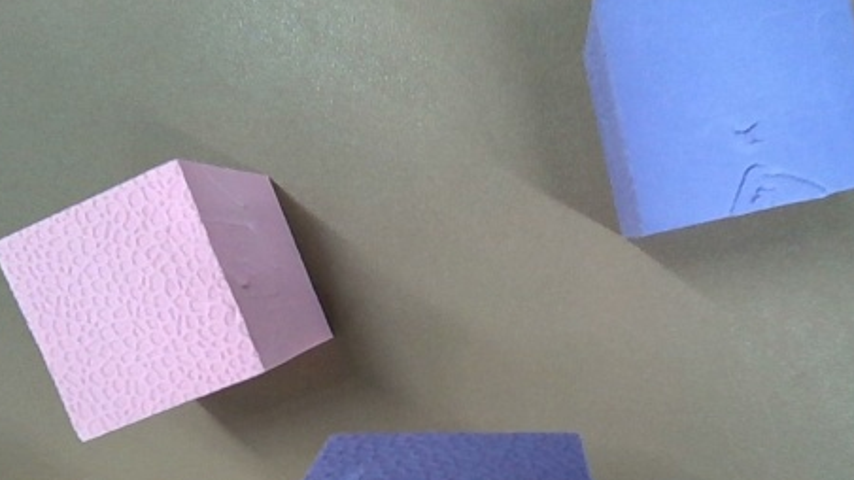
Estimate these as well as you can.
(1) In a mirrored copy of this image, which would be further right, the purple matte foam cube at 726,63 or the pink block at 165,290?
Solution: the pink block
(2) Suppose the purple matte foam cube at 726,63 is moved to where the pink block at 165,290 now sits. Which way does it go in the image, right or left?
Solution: left
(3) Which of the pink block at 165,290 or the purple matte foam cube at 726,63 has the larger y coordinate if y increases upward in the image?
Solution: the purple matte foam cube
